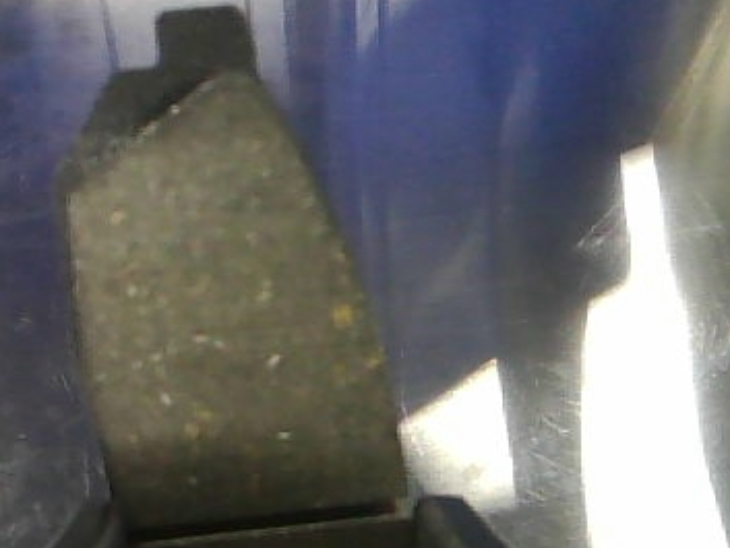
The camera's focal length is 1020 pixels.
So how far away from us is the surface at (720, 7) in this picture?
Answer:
21.6 inches
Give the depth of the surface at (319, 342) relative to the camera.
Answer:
4.2 inches
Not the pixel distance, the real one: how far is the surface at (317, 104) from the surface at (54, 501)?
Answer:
8.6 inches
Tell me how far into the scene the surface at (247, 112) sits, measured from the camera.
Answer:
4.4 inches
